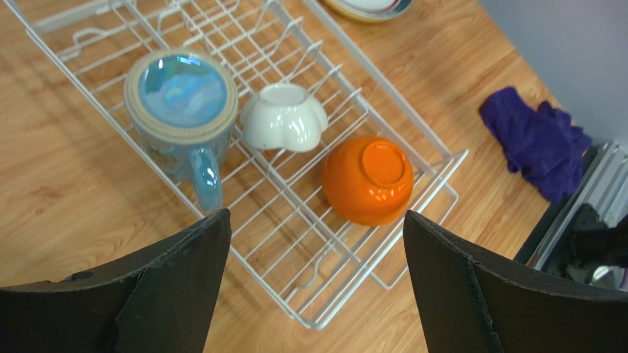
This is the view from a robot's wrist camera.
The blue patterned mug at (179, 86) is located 17.0 cm from the end effector's fingertips.
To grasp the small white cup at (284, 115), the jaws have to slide left.
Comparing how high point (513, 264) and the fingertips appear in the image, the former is lower.
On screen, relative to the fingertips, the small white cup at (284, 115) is higher.
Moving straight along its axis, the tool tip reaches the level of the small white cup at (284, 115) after 17.4 cm.
